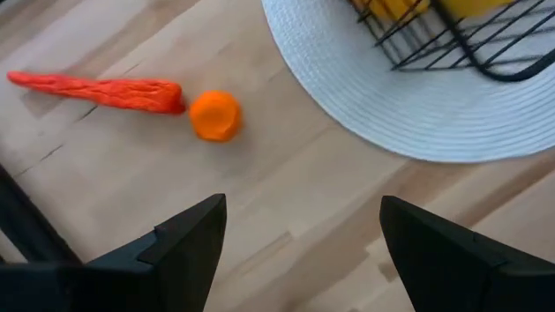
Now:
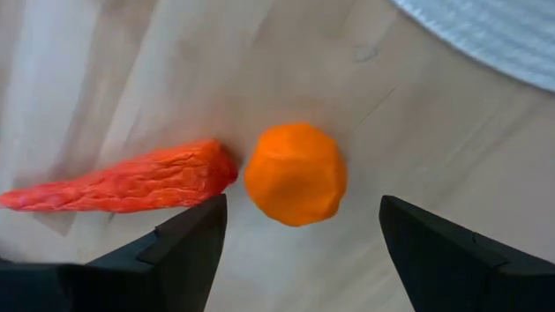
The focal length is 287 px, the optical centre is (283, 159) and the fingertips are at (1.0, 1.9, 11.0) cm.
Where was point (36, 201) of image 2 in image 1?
[43, 82]
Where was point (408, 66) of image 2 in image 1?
[283, 89]
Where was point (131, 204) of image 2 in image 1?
[115, 101]
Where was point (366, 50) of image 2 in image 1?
[267, 77]
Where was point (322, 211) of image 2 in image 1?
[222, 133]
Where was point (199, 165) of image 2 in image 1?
[170, 90]
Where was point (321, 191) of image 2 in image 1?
[225, 120]
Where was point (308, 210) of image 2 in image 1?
[216, 130]
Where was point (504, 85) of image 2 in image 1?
[320, 112]
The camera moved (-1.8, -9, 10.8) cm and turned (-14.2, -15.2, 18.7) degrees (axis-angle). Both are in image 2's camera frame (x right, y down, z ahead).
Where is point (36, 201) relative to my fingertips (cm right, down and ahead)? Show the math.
Same point in image 1: (43, 82)
Lens distortion: small
Without the rotation = (43, 82) rotated by (14.2, 15.2, -18.7) degrees = (120, 85)
Disparity in y = 85 - 201 = -116 px
Pixels from centre = 85 - 159 = -74 px
Depth = (focal length * move down - pixels from centre * move ahead) / disparity = (287 * (-9) - (-74) * 10.8) / (-116) = (-2583 - (-799.2)) / (-116) = -1783.8 / (-116) = 15.4 cm
Right of the camera: about -13.5 cm
Down from the camera: about 2.3 cm
Offset = (right, down, depth) - fingertips = (-13.5, 2.3, 15.4) - (1.0, 1.9, 11.0) = (-14.5, 0.4, 4.4) cm
Between the fingers? no
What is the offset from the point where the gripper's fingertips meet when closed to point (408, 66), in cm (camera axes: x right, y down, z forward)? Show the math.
Same point in image 1: (283, 89)
Lens distortion: small
Without the rotation = (283, 89) rotated by (14.2, 15.2, -18.7) degrees = (325, -4)
Disparity in x = 325 - 408 = -83 px
Pixels from centre = 325 - 283 = 42 px
Depth = (focal length * move right - pixels from centre * move ahead) / disparity = (287 * (-1.8) - 42 * 10.8) / (-83) = (-516.6 - 453.6) / (-83) = -970.2 / (-83) = 11.7 cm
Right of the camera = (x - centre x) * depth / focal length = (408 - 283) * 11.7 / 287 = 5.1 cm
Down from the camera = (y - centre y) * depth / focal length = (66 - 159) * 11.7 / 287 = -3.8 cm
Offset = (right, down, depth) - fingertips = (5.1, -3.8, 11.7) - (1.0, 1.9, 11.0) = (4.1, -5.7, 0.7) cm
Between the fingers? no
